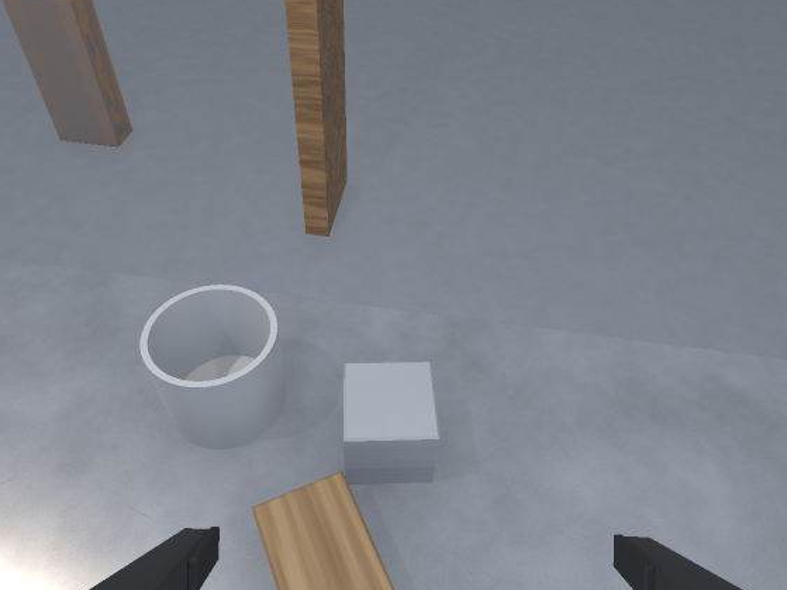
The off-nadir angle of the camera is 44°.
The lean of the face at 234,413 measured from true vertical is 1°.
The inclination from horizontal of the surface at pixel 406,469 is 90°.
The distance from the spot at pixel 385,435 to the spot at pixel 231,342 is 11.6 cm.
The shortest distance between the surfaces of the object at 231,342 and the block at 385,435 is 3.2 cm.
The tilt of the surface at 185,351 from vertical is 1°.
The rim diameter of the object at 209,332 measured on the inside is 5.6 cm.
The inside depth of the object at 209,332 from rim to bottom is 5.3 cm.
